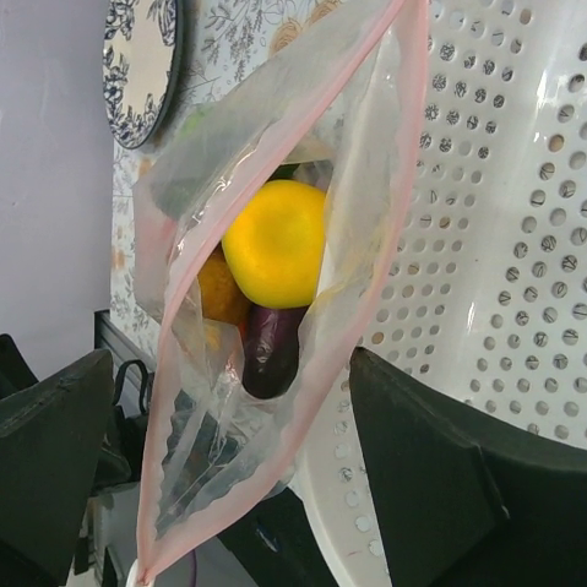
In pixel coordinates where y counts downward from the top row, which of the yellow lemon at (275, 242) or the purple eggplant has the larger y value? -> the purple eggplant
If you cropped rows off the top of the photo one at a time, which of the yellow lemon or the purple eggplant would disappear first? -> the yellow lemon
